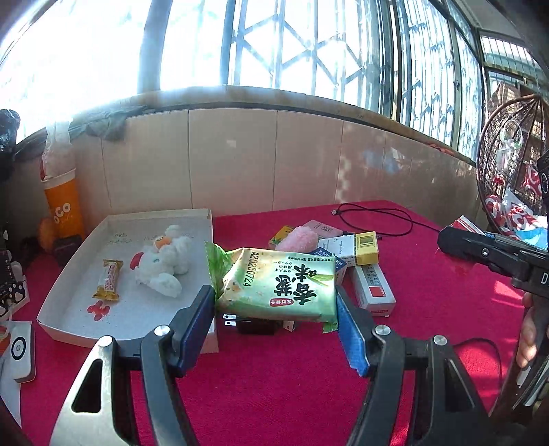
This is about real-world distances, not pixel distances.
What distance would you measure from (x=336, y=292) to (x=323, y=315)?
1.6cm

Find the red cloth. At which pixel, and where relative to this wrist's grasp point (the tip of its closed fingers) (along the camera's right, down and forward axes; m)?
(275, 395), offset (0.003, 0.120, 0.027)

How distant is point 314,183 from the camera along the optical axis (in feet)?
1.804

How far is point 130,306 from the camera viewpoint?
0.228 meters

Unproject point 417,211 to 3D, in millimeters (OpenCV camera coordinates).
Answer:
(698, -99, 838)

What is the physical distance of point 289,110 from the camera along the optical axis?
478mm

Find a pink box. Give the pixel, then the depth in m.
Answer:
[324,228], 0.397 m

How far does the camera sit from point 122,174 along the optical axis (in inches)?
13.99

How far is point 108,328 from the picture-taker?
0.188m

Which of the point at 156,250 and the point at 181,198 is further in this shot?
the point at 181,198

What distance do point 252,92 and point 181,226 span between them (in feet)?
1.139

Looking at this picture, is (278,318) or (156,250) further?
(156,250)

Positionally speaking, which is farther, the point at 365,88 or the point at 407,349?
the point at 365,88

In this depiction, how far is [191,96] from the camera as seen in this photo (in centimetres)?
36.9

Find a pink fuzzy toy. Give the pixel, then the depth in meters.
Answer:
(297, 238), 0.284 meters

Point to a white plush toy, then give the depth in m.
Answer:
[165, 262], 0.261 m

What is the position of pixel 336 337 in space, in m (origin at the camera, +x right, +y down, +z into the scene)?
(0.076, 0.124, 0.220)

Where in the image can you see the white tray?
(51, 302)

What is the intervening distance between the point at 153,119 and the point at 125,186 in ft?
0.501

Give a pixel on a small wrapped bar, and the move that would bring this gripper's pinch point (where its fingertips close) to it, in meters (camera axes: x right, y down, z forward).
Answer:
(109,280), offset (-0.233, 0.034, 0.101)

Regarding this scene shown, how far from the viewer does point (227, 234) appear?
0.422 metres

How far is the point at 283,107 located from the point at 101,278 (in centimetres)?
53.0

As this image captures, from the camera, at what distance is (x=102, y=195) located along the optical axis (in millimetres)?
351
